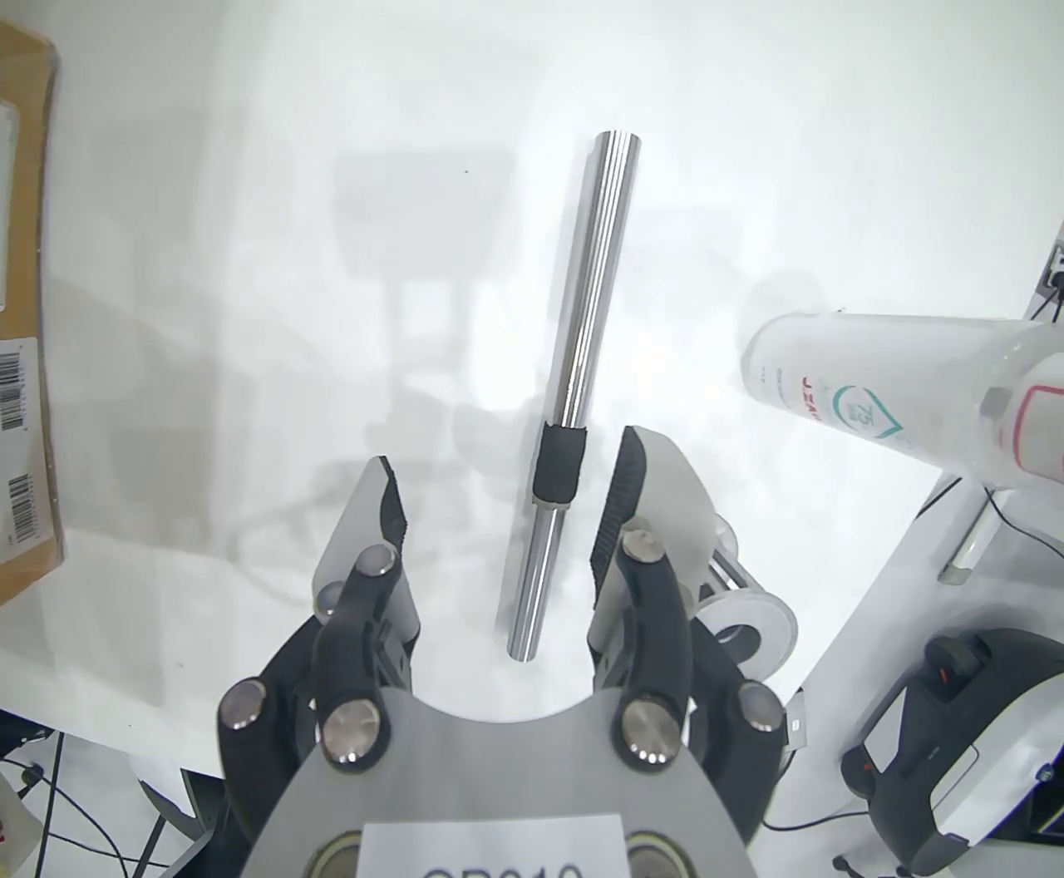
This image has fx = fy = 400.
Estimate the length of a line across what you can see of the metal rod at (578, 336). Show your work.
Actual size ~ 23.8 cm
Edge pixels: (514, 659), (620, 131)
Size in the image = sqrt((620 - 514)**2 + (659 - 131)**2) = 539 px
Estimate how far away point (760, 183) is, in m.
0.15
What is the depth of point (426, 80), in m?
0.14
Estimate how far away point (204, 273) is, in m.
0.15
